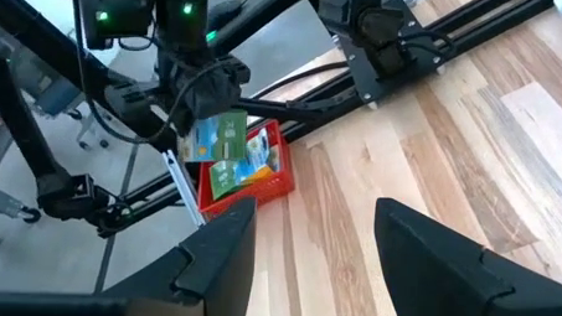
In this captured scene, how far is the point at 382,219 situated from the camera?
100mm

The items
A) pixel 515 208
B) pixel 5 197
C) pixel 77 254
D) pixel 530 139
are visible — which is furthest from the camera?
pixel 5 197

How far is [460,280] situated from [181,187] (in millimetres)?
620

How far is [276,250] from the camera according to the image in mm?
553

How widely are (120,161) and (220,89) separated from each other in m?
2.76

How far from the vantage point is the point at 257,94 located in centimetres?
79.1

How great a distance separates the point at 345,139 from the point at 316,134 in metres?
0.06

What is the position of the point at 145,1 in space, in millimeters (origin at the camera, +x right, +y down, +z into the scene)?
(-138, -159, 404)

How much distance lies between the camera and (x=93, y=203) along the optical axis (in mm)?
749

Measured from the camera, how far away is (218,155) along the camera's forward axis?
1.904 ft

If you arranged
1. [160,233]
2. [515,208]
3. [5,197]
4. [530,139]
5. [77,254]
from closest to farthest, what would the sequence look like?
1. [515,208]
2. [530,139]
3. [160,233]
4. [77,254]
5. [5,197]

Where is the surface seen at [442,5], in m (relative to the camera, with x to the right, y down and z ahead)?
(0.262, -0.248, 0.647)

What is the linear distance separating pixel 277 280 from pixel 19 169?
3628mm

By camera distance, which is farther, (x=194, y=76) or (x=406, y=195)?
(x=406, y=195)

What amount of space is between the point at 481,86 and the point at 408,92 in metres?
0.10

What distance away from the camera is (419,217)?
0.299ft

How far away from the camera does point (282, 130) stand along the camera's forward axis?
66.2cm

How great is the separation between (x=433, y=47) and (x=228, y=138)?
319 mm

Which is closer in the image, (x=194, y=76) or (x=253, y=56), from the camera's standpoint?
(x=194, y=76)

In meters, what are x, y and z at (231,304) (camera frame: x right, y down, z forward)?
(-0.010, 0.028, 0.079)

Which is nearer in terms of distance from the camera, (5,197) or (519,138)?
(519,138)

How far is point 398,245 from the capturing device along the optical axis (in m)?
0.09

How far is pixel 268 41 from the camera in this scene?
2693 millimetres
